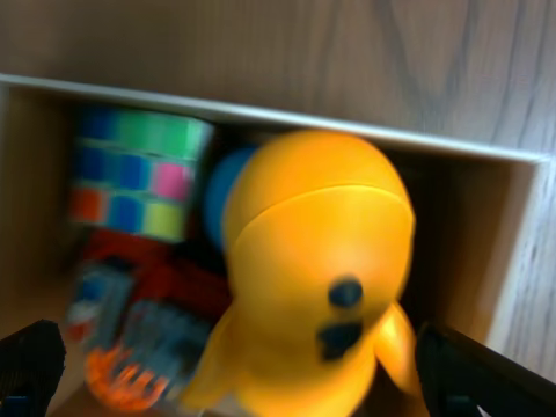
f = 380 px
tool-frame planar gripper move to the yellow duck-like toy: 2.3 cm to the right, 2.7 cm up.
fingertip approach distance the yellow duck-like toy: 1.7 cm.
